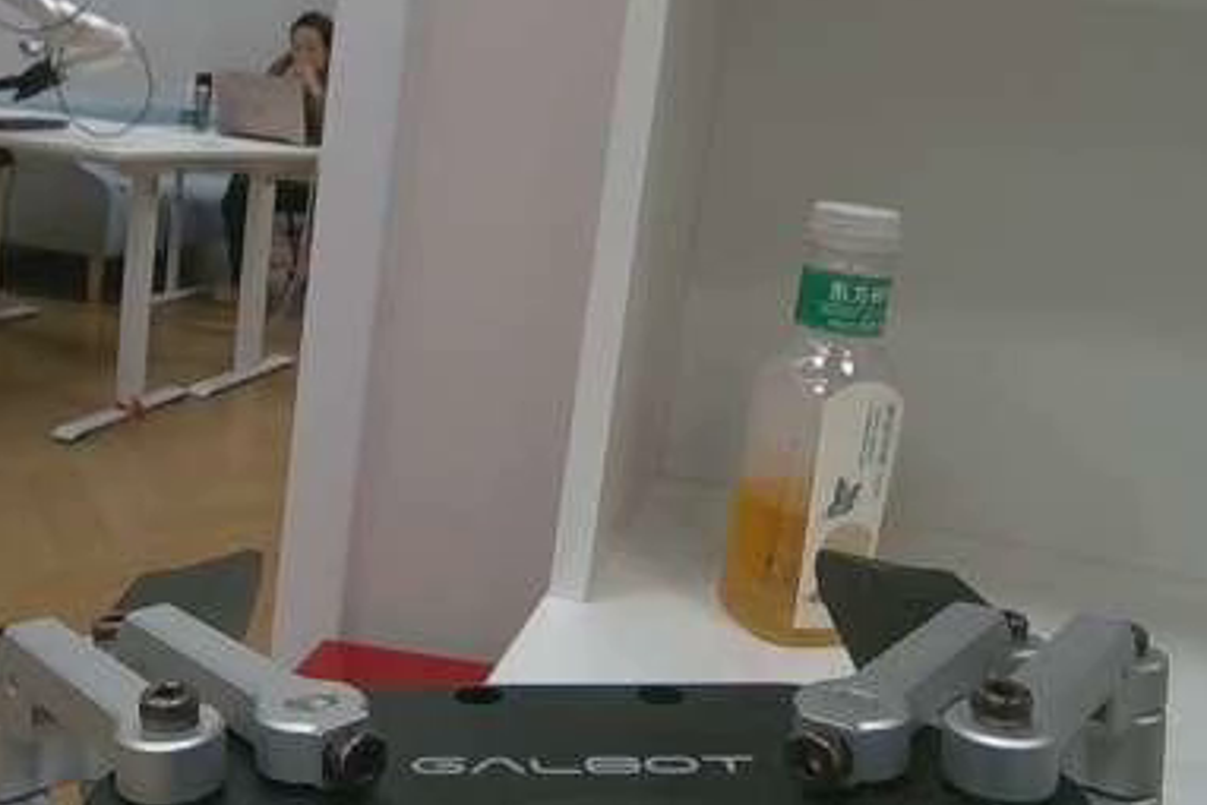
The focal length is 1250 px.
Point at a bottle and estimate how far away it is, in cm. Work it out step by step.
Pixel: (829, 402)
Edge pixels: (785, 643), (862, 205)
Size in the image = √((862 − 785)² + (643 − 205)²) = 445 px
Real size ≈ 20.3 cm
Depth = focal length × real size ÷ size in the image = 1250 × 20.3 ÷ 445 = 57.0 cm
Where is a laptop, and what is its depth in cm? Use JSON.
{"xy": [254, 102], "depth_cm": 443.9}
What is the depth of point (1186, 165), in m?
0.709
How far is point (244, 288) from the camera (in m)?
3.817
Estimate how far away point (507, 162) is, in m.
0.841
